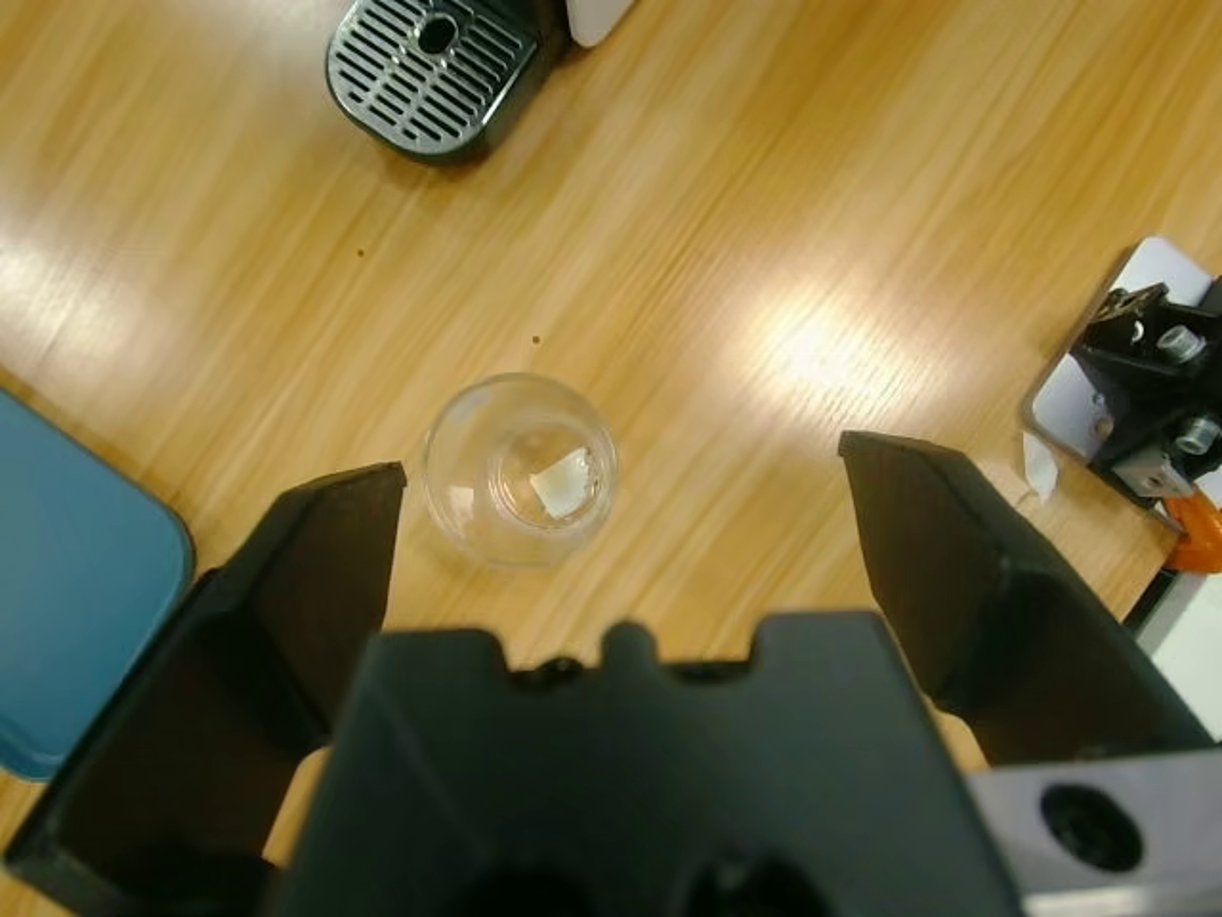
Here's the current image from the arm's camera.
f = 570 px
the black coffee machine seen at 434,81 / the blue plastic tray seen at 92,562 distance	297 mm
